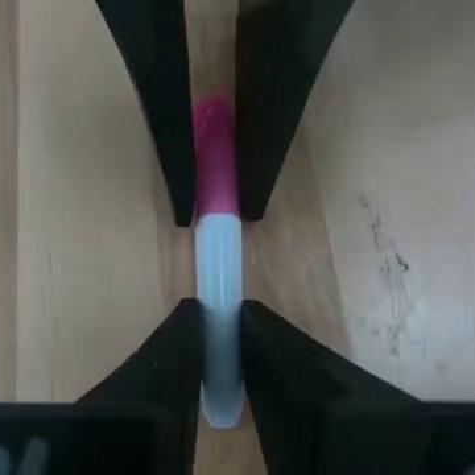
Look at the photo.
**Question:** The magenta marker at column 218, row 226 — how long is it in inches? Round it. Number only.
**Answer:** 4

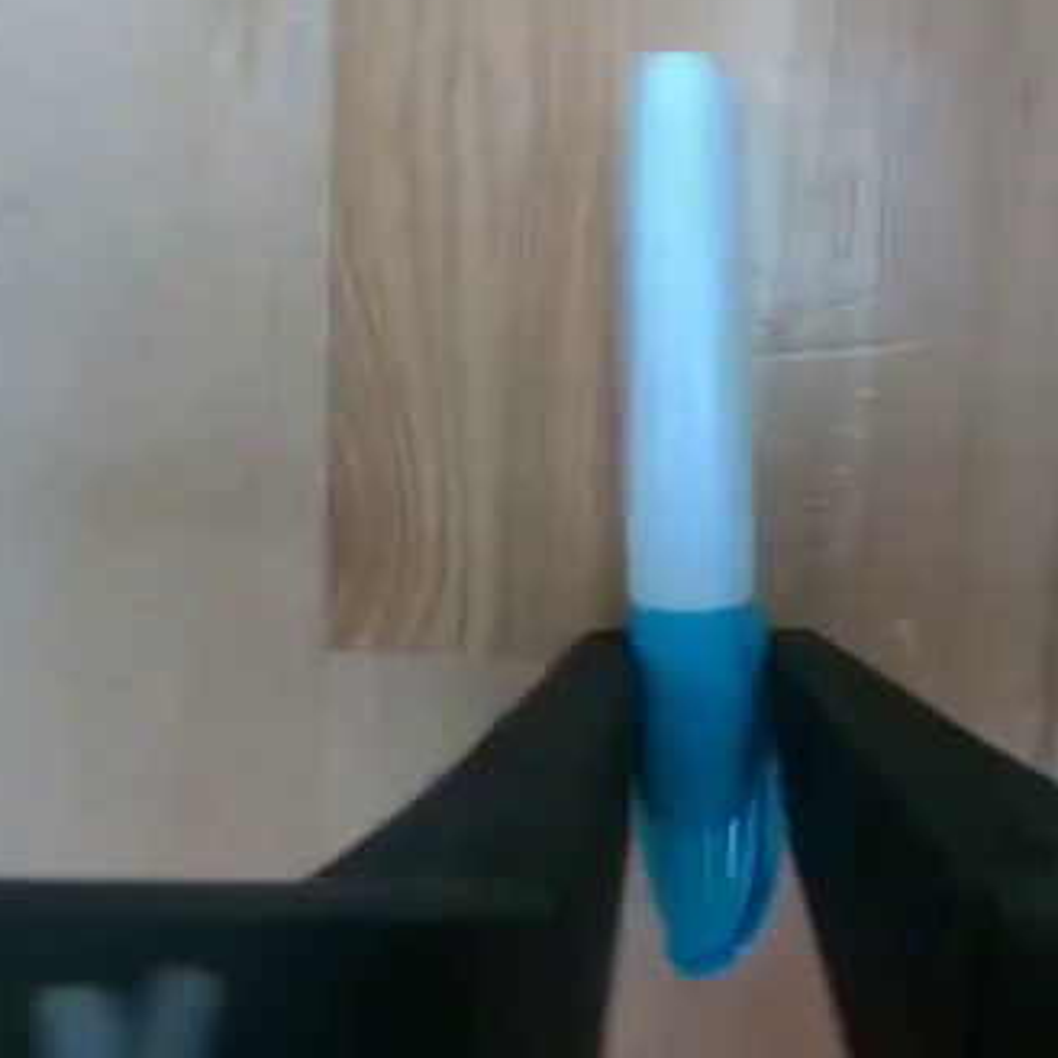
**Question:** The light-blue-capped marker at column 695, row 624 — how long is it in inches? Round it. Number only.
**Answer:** 3

